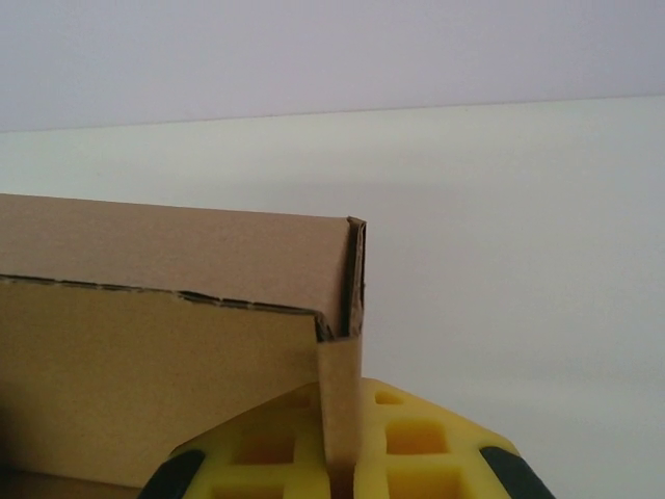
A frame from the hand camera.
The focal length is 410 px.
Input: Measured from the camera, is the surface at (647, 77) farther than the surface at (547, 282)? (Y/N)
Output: Y.
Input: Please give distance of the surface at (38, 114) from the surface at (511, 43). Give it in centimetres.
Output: Approximately 56.9 cm.
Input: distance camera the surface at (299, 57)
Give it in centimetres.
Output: Maybe 41.9 cm.
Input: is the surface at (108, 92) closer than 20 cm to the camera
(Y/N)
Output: N.
